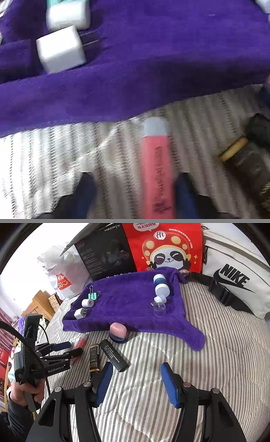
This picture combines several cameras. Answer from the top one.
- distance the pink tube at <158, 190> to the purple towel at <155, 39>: 0.124m
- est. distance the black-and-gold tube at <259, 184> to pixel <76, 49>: 0.151m
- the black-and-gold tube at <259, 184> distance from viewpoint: 0.109m
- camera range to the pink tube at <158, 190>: 0.107m
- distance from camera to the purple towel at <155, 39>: 0.175m
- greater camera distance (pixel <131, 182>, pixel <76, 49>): Pixel <76, 49>
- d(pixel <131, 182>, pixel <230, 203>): 0.064m
